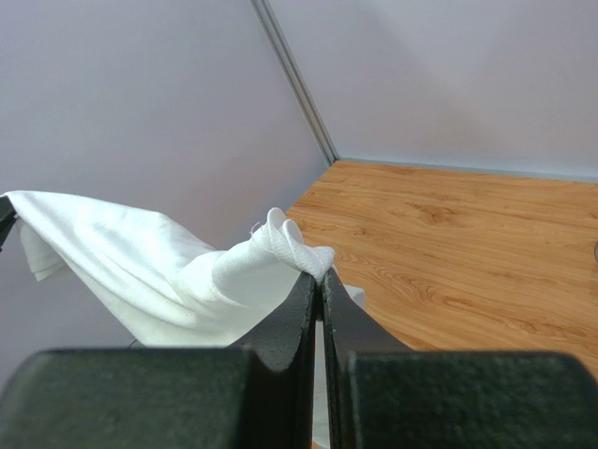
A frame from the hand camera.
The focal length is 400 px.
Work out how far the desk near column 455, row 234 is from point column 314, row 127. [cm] Best guess: 58.2 cm.
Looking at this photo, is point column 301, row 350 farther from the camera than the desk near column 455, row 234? No
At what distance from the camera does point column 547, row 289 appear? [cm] That's 60.2 cm.
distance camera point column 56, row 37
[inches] That's 30.0 in.
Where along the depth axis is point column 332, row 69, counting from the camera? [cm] I'd say 101.0 cm.
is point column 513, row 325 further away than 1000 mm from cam No
